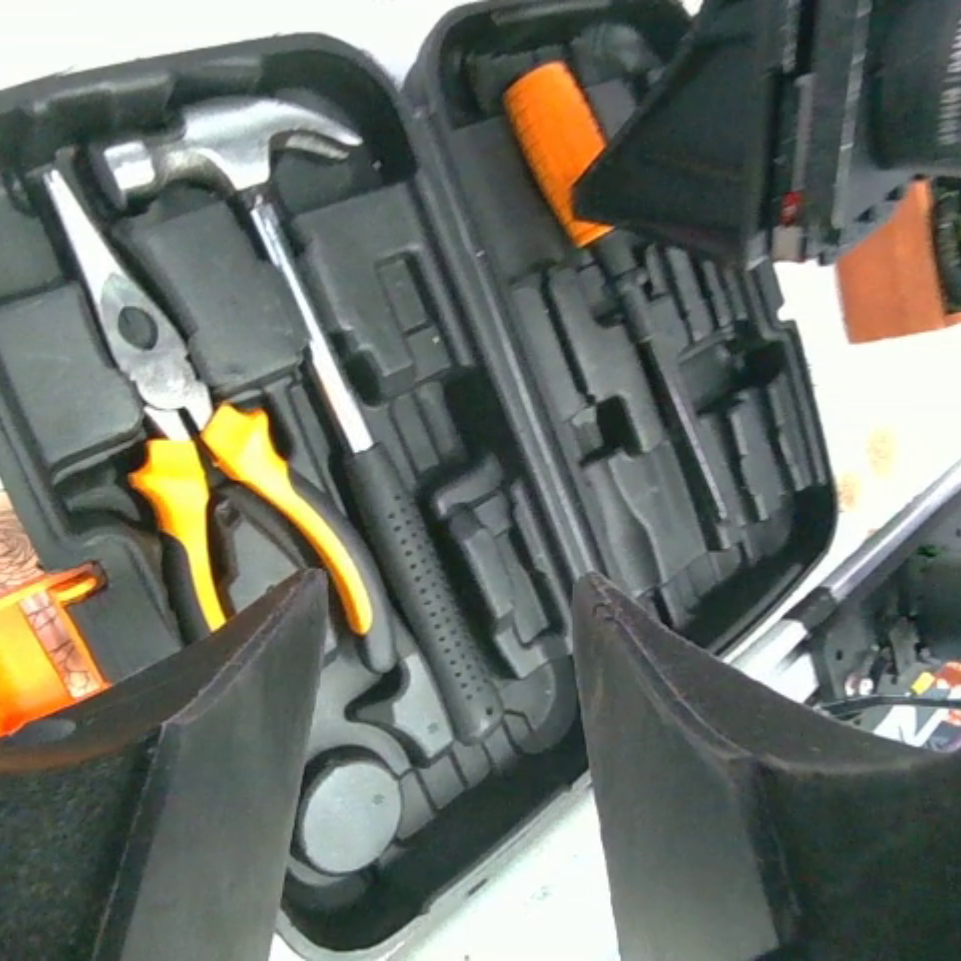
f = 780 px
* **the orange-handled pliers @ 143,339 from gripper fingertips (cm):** 11.7
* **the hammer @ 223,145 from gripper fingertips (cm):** 14.6
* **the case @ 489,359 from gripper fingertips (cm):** 12.2
